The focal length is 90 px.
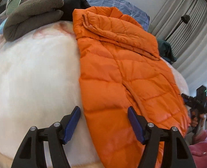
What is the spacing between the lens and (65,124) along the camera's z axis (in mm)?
74

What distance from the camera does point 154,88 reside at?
0.187 meters

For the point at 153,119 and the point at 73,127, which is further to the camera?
the point at 153,119

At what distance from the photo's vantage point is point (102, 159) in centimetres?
7.8

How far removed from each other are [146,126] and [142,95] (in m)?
0.096

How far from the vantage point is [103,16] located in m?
0.226

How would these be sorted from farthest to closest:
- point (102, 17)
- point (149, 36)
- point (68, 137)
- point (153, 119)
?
point (149, 36), point (102, 17), point (153, 119), point (68, 137)

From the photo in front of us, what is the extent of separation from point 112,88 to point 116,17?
0.335m

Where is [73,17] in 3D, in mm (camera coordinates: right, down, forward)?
(-101, -227, 222)

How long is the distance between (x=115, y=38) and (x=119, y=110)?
197 mm

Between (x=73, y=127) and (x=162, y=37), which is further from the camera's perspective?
(x=162, y=37)

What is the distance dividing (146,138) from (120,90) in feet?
0.294

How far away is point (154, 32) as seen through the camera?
1264 millimetres

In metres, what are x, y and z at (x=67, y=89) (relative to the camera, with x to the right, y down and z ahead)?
(-0.055, 0.008, 0.125)

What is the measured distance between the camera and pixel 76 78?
0.143 meters

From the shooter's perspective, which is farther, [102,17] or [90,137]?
[102,17]

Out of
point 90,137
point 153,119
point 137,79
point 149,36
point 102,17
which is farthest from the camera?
point 149,36

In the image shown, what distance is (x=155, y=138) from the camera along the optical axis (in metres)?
0.054

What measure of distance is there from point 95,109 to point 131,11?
1379 mm

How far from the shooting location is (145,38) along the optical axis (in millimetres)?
281

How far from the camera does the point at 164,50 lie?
482 millimetres

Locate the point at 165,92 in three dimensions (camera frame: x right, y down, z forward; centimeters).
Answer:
(17.0, 2.2, 19.6)

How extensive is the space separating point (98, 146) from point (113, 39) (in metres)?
0.247
